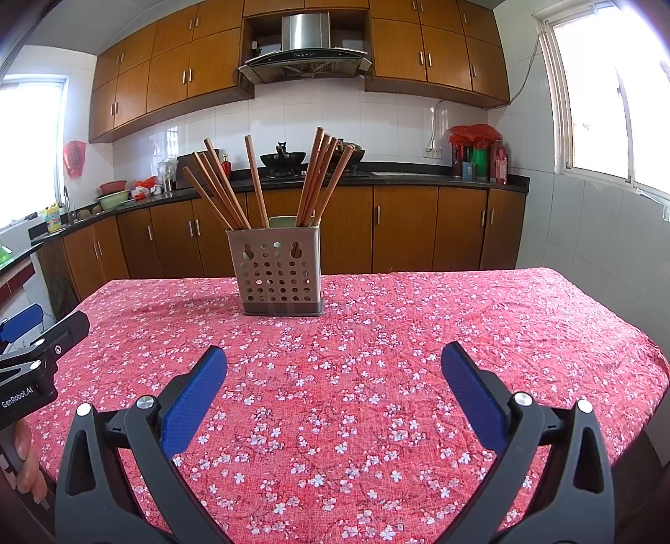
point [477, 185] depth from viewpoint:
140.7 centimeters.
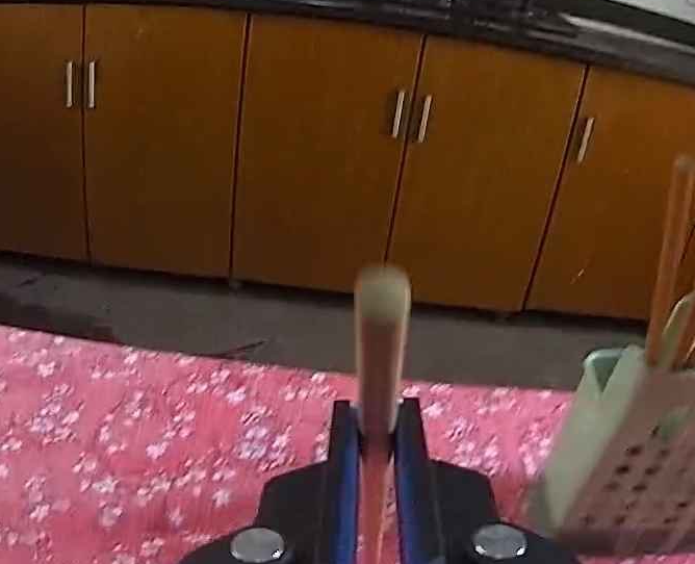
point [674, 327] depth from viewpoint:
24.5 centimeters.
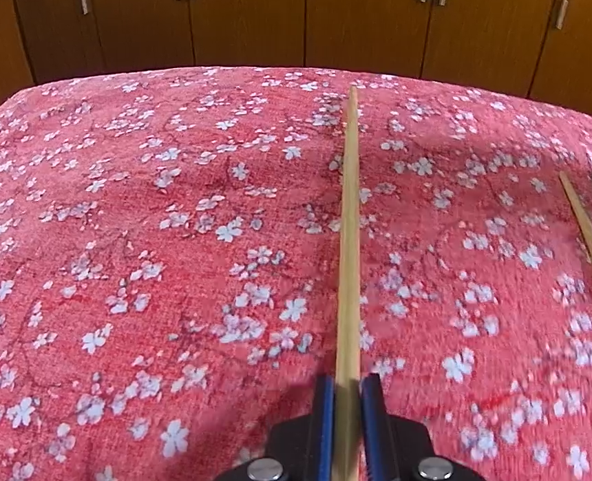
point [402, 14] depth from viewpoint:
111.4 centimeters.
